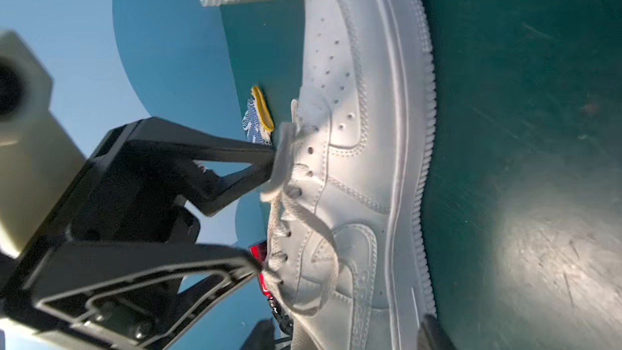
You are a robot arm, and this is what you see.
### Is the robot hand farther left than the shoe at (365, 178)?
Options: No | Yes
Yes

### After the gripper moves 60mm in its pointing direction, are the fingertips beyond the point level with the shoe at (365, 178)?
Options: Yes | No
No

